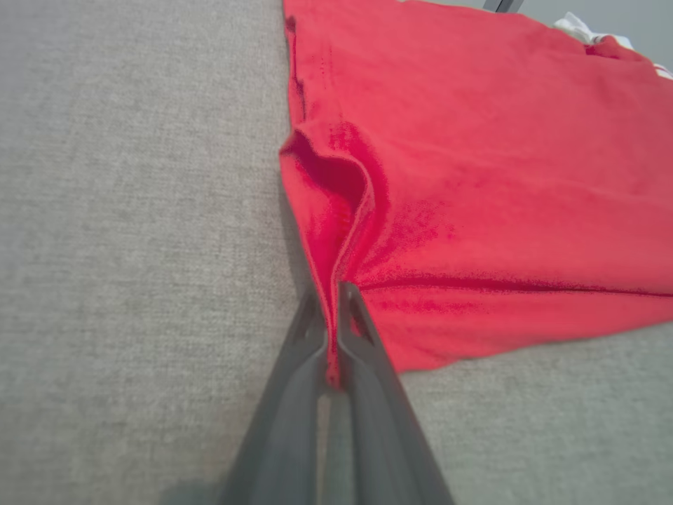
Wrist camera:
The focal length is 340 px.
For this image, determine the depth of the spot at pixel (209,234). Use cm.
It's about 10.4 cm away.

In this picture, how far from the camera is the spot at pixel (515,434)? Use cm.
Looks like 9.5 cm.

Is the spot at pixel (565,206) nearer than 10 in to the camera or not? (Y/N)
Y.

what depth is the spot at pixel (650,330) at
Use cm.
Looks like 12.6 cm.

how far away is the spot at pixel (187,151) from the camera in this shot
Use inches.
I'd estimate 4.7 in.

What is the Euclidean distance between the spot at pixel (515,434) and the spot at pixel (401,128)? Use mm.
I get 123 mm.

